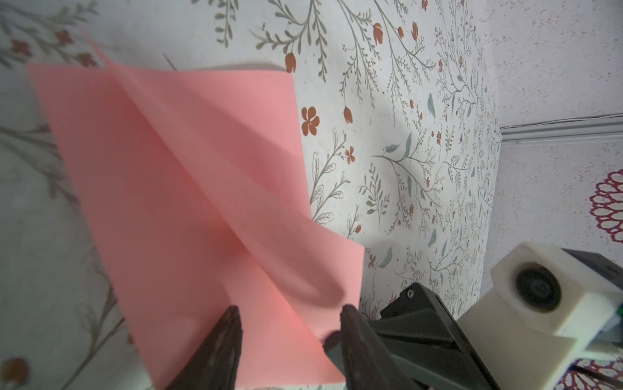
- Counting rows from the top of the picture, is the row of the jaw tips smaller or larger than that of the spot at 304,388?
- Smaller.
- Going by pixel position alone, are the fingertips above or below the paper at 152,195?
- Below.
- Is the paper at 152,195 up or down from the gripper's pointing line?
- Up.
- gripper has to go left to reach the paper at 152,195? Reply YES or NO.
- YES.
